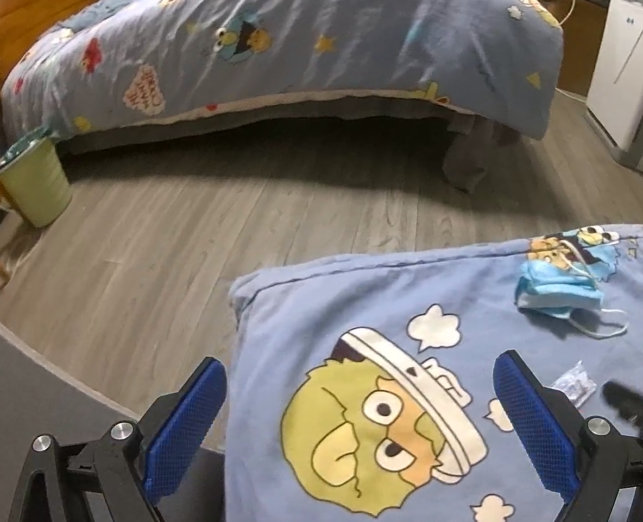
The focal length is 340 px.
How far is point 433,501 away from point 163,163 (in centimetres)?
104.8

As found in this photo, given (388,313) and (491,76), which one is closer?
(388,313)

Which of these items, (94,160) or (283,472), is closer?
(283,472)

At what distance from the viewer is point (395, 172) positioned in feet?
2.496

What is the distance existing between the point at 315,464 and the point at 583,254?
12.88 inches

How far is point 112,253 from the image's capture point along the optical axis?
71.2cm

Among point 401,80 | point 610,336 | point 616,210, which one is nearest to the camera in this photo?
point 610,336

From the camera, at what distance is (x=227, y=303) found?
583 millimetres

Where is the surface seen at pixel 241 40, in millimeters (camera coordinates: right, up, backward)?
(-190, 480, -604)

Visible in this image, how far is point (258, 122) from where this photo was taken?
0.990 meters

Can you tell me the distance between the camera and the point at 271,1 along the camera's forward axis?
1.771 feet

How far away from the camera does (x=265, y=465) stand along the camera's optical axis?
0.204 m

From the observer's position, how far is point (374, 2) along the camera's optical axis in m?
0.493

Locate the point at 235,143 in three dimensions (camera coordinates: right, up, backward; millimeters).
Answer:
(-259, 345, -927)

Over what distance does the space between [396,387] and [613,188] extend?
3.117ft

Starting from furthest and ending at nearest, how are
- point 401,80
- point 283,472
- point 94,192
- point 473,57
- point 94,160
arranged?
1. point 94,160
2. point 94,192
3. point 401,80
4. point 473,57
5. point 283,472

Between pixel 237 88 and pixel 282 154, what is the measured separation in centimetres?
22.9

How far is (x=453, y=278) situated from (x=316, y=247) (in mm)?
384

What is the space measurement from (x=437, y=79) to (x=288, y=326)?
527 mm

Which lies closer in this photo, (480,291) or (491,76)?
(480,291)

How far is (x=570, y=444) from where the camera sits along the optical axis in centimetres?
5.4

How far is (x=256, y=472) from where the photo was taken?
20.0cm

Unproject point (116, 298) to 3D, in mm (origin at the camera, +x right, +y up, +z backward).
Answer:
(-446, -78, -622)
